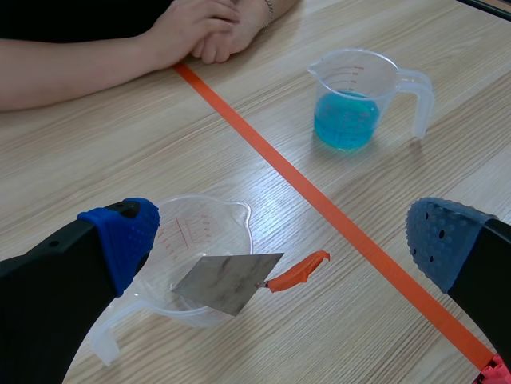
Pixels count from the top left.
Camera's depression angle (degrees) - 55 degrees
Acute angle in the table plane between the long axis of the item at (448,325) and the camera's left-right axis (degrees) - 53 degrees
